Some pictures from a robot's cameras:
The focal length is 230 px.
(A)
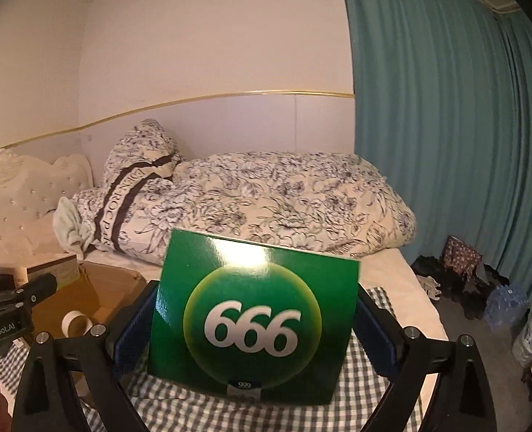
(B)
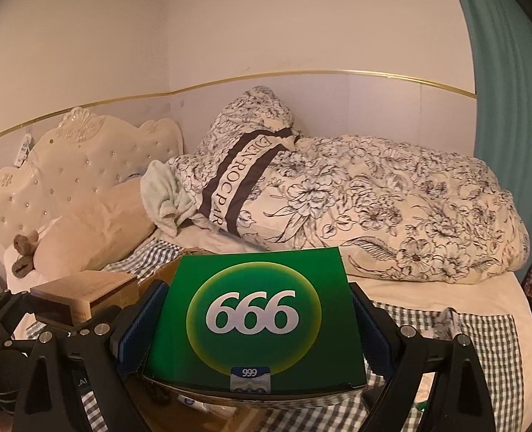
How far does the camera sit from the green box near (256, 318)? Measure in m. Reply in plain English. About 0.09 m.
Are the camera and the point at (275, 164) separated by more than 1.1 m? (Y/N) N
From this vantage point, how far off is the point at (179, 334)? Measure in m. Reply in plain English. Looks like 0.09 m.
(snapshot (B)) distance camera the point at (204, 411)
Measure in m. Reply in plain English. Maybe 0.23 m.
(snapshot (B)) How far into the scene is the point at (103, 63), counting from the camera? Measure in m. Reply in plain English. The camera is 0.97 m from the point at (103, 63).
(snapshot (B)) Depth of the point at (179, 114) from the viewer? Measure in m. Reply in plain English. Somewhere near 1.60 m.
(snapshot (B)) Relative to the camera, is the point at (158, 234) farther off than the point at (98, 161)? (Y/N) N
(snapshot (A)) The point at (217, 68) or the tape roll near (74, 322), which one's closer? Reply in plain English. That would be the tape roll near (74, 322).
